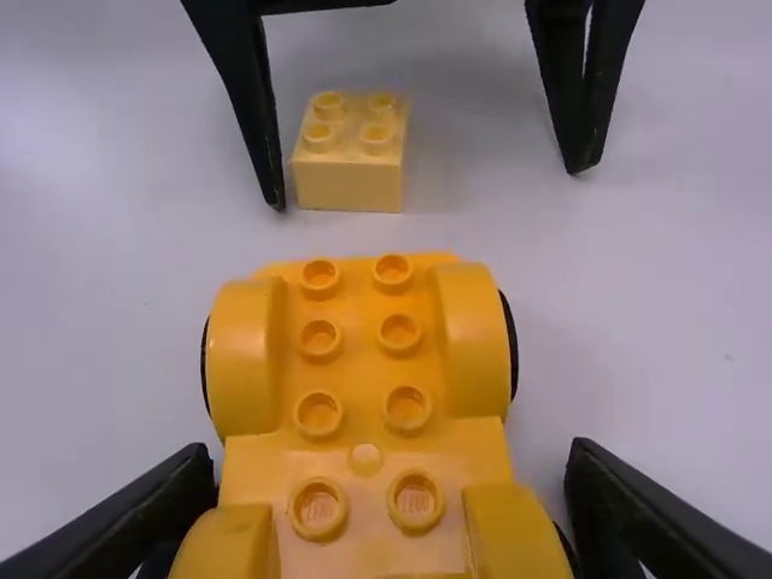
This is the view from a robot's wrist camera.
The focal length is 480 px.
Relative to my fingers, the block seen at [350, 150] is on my left.
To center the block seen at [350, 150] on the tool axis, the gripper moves 1.2 centimeters to the left and 5.1 centimeters up.
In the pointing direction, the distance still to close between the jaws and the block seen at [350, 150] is 7.3 centimeters.
